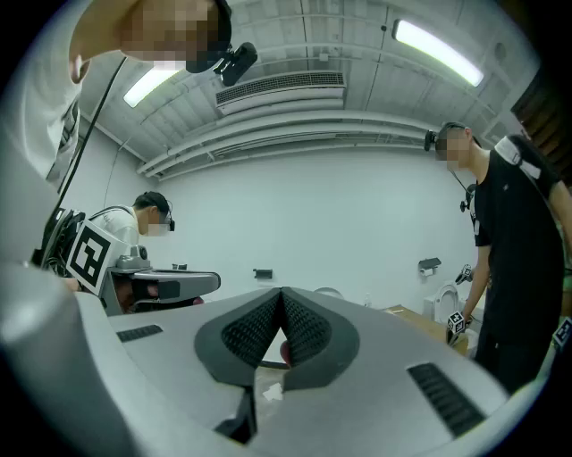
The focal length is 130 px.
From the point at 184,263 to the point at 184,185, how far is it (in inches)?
49.17

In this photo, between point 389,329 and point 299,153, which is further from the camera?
point 299,153

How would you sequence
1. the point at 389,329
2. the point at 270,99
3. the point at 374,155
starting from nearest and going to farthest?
the point at 389,329, the point at 270,99, the point at 374,155

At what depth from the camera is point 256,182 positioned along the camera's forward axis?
159.4 centimetres

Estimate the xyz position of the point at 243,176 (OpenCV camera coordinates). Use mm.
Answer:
(-524, -628, 1656)

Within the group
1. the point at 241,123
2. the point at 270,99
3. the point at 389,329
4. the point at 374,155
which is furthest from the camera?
the point at 374,155

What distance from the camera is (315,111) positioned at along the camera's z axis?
3.593 ft

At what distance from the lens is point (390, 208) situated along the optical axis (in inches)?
48.15

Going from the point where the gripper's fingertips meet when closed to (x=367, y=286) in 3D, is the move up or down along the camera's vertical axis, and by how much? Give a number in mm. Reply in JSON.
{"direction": "down", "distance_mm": 527}

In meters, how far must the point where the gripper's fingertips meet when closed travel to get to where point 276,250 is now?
1.25

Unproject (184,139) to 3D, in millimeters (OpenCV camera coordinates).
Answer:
(-1446, -1238, 1503)

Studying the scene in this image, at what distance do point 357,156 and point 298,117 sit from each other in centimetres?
86.3

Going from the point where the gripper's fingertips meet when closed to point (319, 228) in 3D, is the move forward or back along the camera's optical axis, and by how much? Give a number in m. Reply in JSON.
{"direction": "forward", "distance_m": 1.210}

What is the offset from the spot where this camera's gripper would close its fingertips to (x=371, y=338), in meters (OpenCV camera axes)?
(0.045, -0.003, -0.065)

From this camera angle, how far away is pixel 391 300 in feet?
3.26

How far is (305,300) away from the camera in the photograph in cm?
8.7

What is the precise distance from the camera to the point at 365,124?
1150 mm

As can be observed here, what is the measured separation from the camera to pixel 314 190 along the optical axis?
4.701 ft

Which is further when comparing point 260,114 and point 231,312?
point 260,114

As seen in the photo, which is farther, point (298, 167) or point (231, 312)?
point (298, 167)

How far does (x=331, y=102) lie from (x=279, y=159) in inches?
34.99

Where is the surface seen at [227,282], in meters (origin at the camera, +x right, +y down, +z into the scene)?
(-0.612, 0.631, 1.333)

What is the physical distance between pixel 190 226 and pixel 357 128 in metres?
2.37

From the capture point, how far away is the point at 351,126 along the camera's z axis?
1183 millimetres

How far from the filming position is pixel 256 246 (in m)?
1.38

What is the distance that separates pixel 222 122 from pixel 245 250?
1459 mm

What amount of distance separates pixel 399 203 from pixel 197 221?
2.46 m
